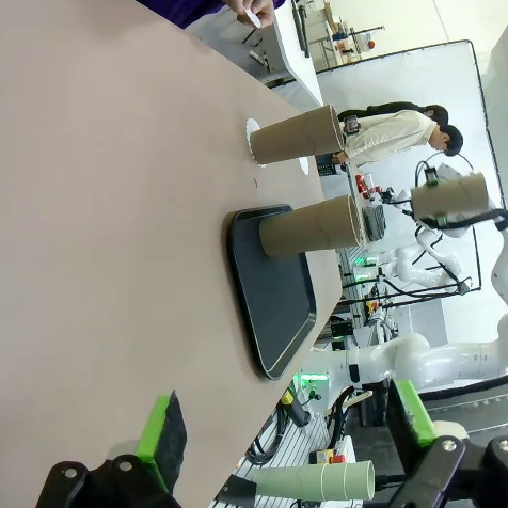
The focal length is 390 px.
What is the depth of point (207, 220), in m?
0.492
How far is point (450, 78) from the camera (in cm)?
314.5
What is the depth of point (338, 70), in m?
3.392
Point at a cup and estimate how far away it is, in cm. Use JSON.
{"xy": [311, 133], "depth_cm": 63.6}
